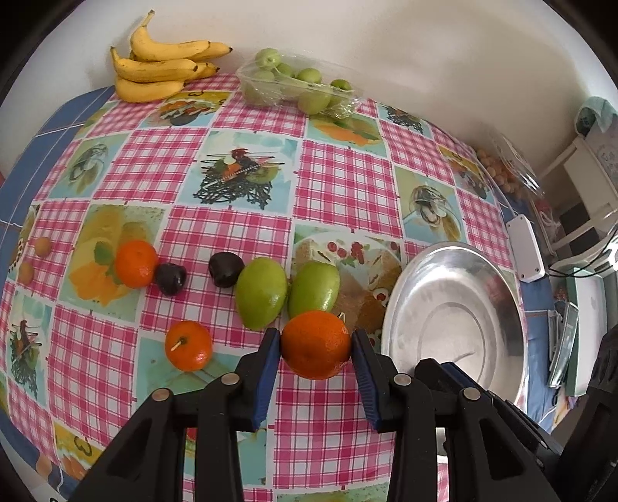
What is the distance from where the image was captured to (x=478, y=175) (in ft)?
1.203

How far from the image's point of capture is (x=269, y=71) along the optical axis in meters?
0.274

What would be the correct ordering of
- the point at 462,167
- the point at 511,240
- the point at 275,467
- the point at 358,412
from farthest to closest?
the point at 462,167, the point at 511,240, the point at 358,412, the point at 275,467

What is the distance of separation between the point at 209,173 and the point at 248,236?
0.310ft

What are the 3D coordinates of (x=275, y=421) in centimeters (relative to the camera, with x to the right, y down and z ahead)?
(-3.0, 12.0, 16.1)

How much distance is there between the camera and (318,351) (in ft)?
0.354

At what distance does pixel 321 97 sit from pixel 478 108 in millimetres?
380

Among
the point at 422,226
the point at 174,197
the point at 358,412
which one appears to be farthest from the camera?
the point at 422,226

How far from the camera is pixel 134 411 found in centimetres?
13.0

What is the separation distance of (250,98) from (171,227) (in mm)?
220

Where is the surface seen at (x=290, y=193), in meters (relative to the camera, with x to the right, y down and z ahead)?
(-0.024, -0.082, 0.239)

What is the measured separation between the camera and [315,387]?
17.8 cm

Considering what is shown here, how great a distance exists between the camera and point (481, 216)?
31.5 cm

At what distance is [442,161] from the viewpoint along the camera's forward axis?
33.7cm

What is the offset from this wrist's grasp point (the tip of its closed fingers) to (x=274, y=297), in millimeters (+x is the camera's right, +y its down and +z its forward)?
(-27, -17, 36)

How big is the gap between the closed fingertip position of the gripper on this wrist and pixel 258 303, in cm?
5.2

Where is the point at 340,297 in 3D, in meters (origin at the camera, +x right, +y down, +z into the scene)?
(0.025, 0.023, 0.212)

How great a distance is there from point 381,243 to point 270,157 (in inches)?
6.25

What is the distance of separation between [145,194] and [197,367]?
0.189 metres

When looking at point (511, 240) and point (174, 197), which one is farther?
point (511, 240)

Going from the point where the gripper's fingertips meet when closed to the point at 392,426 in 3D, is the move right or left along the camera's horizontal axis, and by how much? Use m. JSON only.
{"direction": "right", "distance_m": 0.025}

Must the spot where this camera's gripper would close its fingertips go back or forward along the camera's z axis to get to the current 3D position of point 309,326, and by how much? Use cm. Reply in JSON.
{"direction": "back", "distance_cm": 1.9}

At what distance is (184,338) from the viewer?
0.469 feet

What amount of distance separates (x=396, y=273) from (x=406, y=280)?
38 mm

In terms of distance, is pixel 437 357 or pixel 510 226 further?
pixel 510 226

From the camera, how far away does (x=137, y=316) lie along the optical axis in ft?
0.530

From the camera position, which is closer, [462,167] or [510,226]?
[510,226]
